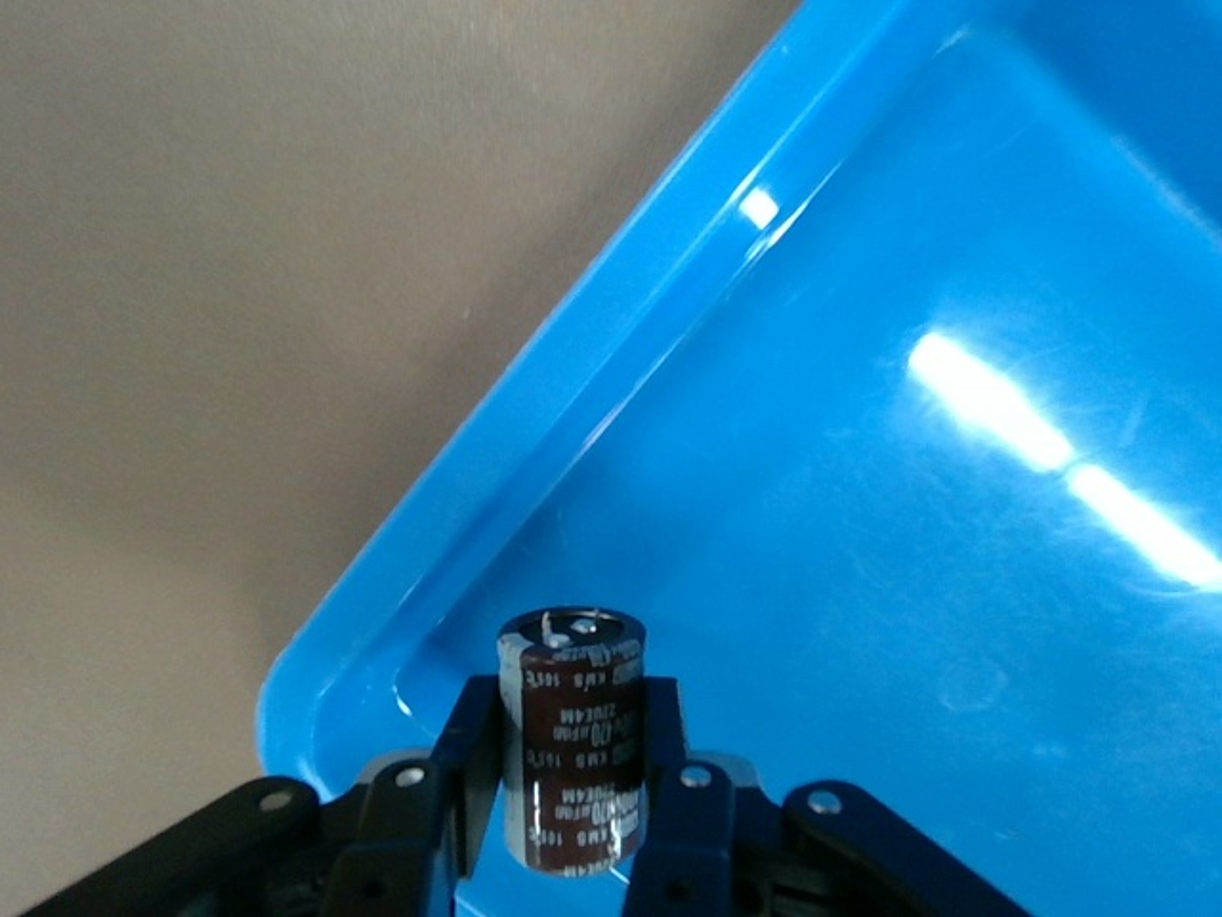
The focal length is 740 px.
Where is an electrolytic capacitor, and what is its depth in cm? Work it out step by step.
Location: (573, 784)
Endpoints: (569, 607), (579, 876)
Span in the image = √((579 - 569)² + (876 - 607)²) = 269 px
True span ≈ 5.2 cm
Distance from the camera = focal length · true span / span in the image = 740 · 5.2 / 269 = 14.3 cm
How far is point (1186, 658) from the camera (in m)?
0.177
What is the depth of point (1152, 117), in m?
0.145
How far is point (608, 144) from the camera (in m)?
0.163
